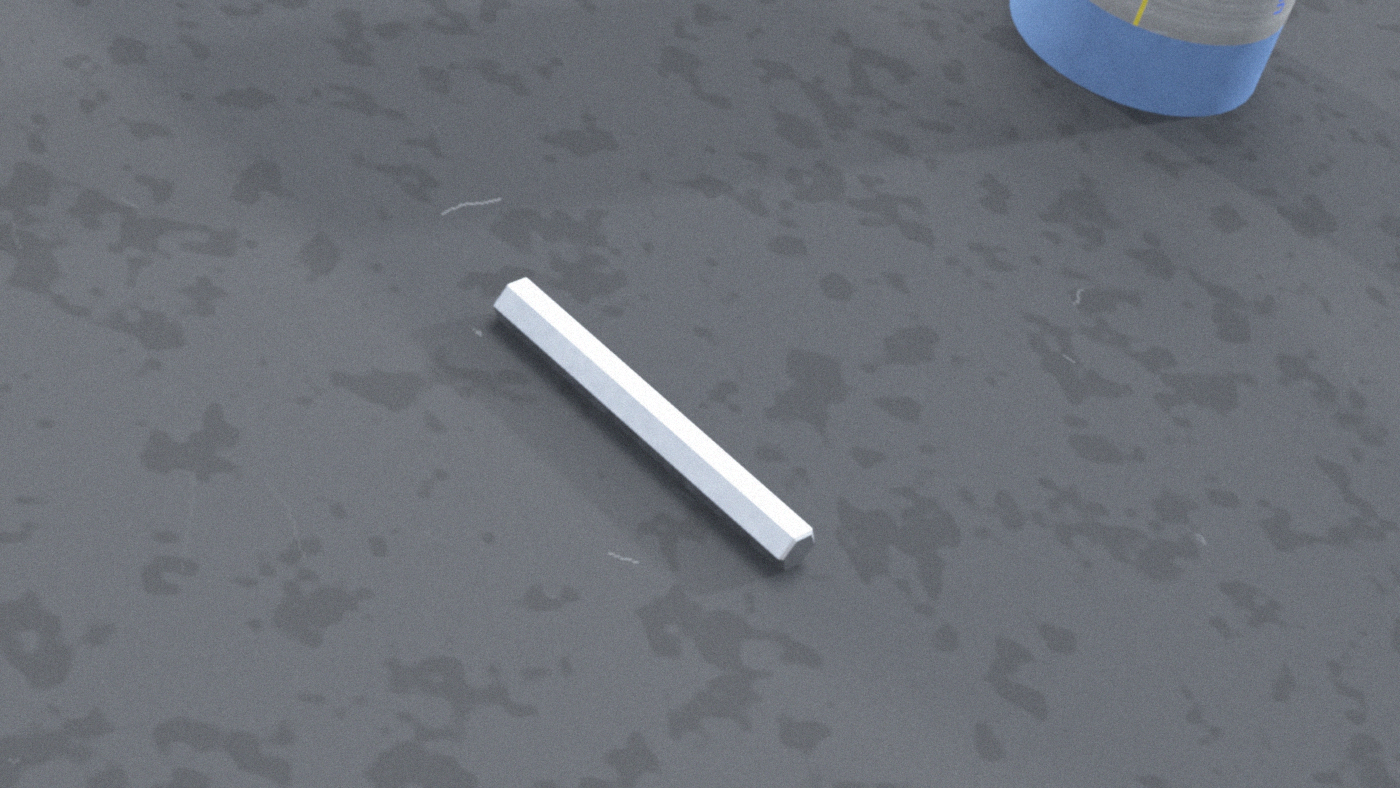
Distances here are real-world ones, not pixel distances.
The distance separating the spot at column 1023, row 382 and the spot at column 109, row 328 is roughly 136 mm.
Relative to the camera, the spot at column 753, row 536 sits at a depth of 443 mm.
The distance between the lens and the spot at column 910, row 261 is 508 mm.
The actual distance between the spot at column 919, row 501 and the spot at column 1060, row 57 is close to 126 mm.
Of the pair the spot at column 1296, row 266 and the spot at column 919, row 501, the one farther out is the spot at column 1296, row 266.
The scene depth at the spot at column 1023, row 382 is 491 mm.
